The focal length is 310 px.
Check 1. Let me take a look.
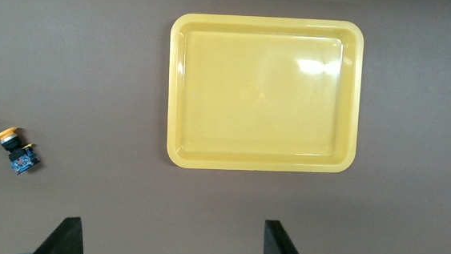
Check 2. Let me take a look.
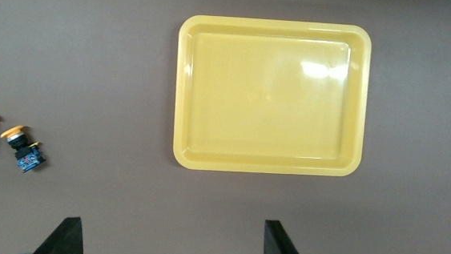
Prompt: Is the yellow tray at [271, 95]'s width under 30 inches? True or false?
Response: True

